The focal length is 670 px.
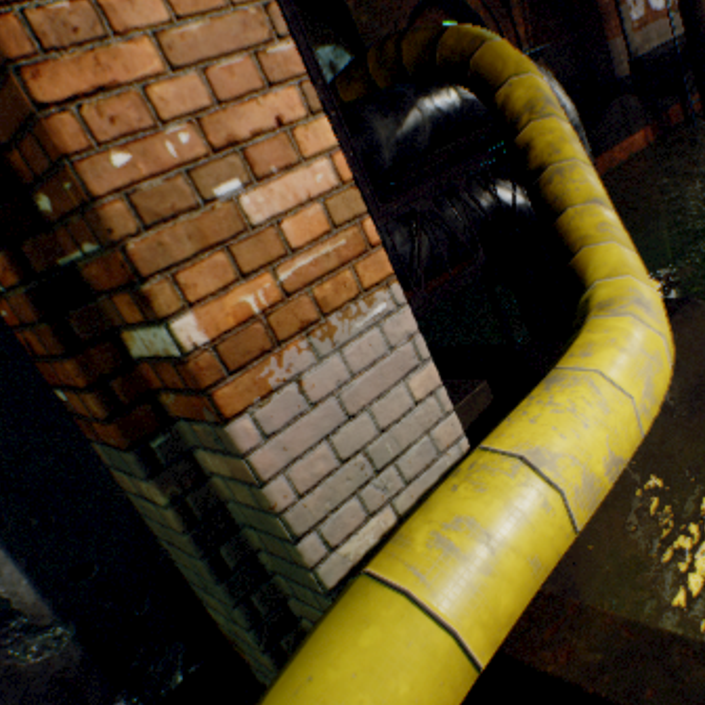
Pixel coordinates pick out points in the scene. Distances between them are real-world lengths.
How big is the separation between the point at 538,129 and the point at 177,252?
3.24 meters

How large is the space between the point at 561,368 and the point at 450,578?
3.03 ft

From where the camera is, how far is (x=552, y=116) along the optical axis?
424 centimetres

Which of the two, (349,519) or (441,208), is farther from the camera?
(441,208)

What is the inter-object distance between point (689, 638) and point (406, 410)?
0.97 metres

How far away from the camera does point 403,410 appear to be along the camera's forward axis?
1.98m

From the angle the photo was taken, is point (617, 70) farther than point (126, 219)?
Yes

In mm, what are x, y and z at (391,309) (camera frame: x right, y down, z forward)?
(125, -120, 1962)

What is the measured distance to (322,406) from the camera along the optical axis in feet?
6.00

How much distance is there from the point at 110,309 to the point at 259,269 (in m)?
0.40

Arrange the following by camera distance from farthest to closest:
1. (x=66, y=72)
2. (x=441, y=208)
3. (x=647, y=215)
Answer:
(x=647, y=215) → (x=441, y=208) → (x=66, y=72)

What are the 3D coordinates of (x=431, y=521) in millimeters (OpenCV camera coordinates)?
(215, 447, 1727)

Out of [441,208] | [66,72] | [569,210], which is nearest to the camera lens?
[66,72]

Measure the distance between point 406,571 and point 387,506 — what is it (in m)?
0.34

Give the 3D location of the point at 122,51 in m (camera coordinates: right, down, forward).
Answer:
(-0.47, -0.64, 1.57)

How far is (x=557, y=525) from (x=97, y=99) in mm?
1491

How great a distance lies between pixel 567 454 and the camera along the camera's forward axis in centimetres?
186

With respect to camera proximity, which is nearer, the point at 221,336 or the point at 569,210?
the point at 221,336

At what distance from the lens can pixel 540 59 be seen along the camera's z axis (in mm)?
12588

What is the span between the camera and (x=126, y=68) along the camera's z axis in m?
1.58

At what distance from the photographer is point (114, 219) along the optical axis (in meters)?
1.55

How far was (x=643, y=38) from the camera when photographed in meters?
21.0

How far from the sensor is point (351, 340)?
1884 millimetres
